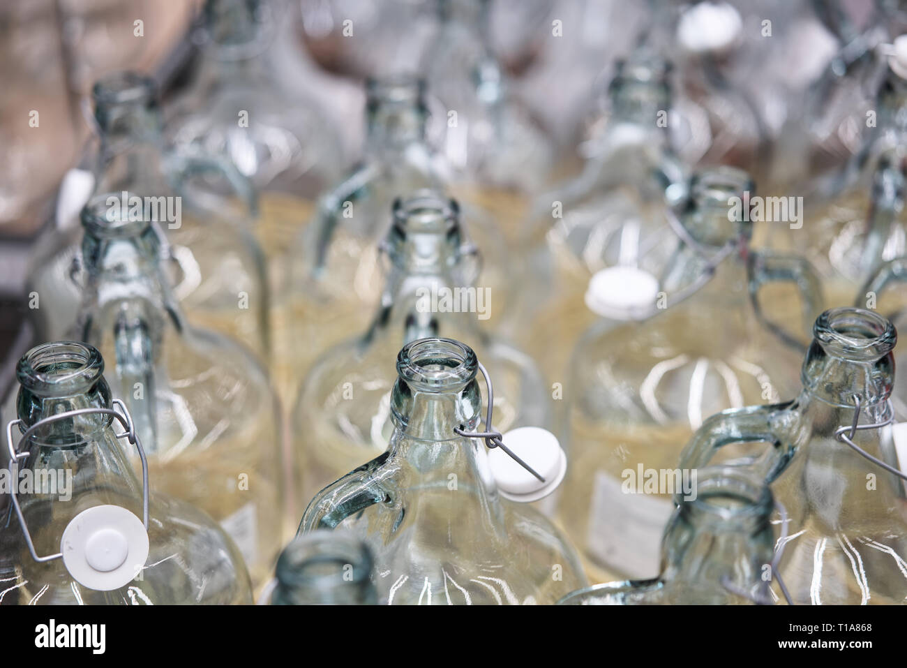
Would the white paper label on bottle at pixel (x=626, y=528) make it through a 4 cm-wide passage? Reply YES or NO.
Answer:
NO
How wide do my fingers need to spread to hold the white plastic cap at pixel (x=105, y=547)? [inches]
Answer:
Looks like 1.2 in.
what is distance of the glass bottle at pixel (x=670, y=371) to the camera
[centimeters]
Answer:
About 71.9 cm.
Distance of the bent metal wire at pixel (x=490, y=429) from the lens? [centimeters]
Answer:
Somewhere near 56.5 cm.
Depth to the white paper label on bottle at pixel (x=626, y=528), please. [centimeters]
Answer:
I'd estimate 71.0 cm.
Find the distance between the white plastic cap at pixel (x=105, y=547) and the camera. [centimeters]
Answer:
Roughly 54.8 cm.
